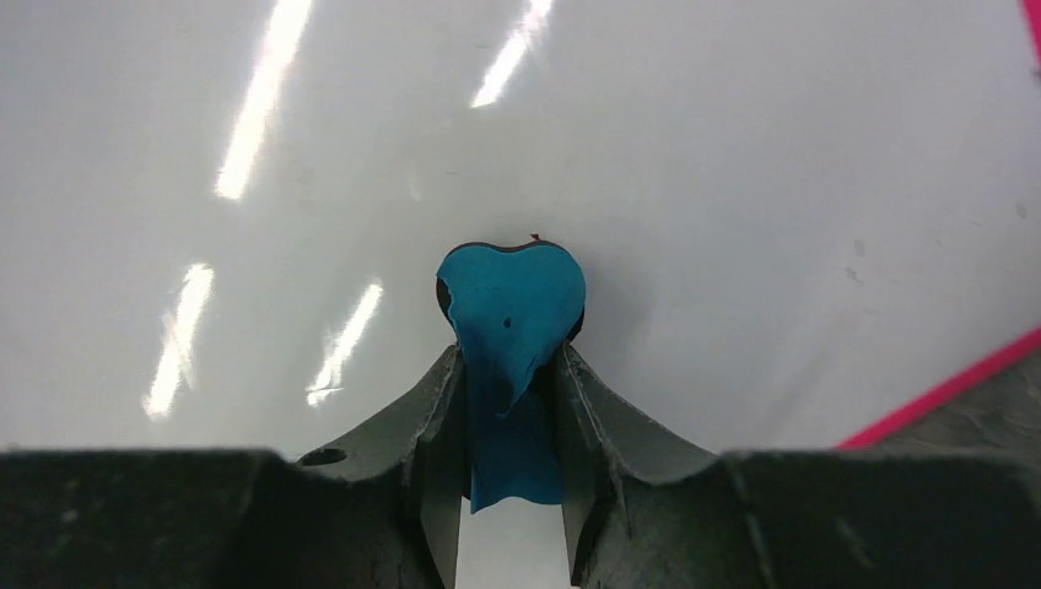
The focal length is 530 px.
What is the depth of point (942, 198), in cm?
15.3
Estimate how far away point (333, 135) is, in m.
0.149
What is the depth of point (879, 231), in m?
0.156
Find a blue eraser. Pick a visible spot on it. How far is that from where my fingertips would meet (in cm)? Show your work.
Where the fingertips would meet: pixel (512, 356), depth ≈ 15.0 cm
Blue eraser: pixel (512, 308), depth ≈ 13.0 cm
Ahead = object depth - fingertip depth = 13.0 - 15.0 = -2.0 cm
Right of the fingertips ≈ 0.0 cm
Down from the fingertips ≈ -1.4 cm
Straight-line distance = √(ahead² + right² + down²) = √((-2.0)² + 0.0² + (-1.4)²) = 2.4 cm
